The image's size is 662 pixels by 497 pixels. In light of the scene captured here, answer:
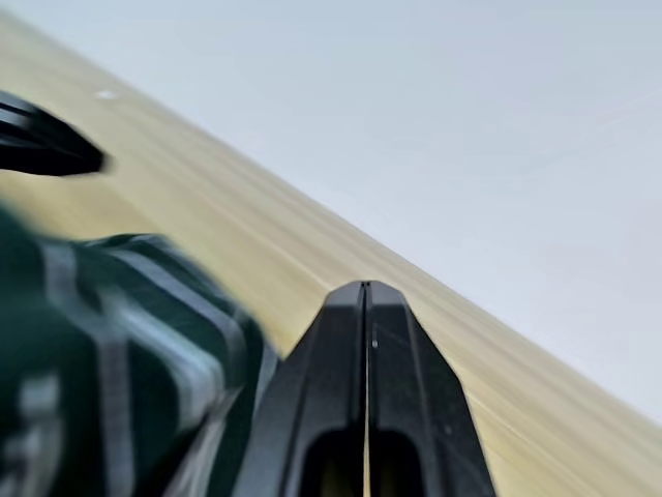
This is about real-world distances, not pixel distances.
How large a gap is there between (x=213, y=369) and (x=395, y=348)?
0.587ft

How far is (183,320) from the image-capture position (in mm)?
225

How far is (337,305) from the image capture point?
7.6 centimetres

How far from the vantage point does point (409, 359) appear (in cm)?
6.3

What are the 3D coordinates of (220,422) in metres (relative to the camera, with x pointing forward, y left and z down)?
(0.194, 0.071, 0.096)

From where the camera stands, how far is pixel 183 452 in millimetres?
175

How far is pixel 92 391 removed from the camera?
173mm

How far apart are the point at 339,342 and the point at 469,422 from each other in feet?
0.09

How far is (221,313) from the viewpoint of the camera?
0.25 metres

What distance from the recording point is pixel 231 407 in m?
0.20

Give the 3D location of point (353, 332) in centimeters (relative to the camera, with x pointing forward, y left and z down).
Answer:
(6.9, -0.4, 1.4)

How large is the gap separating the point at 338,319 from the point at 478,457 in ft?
0.12

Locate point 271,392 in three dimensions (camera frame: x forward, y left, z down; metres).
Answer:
(0.061, 0.013, 0.025)

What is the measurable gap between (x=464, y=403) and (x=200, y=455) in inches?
6.92

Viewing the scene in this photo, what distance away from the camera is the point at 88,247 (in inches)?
9.63

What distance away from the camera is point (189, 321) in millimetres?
227
